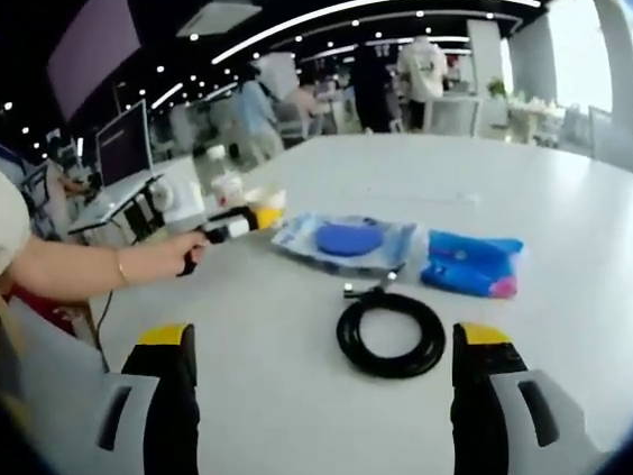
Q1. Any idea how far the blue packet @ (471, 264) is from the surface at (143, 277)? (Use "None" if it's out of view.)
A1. 0.426 m

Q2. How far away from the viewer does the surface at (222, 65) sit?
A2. 3.694 m

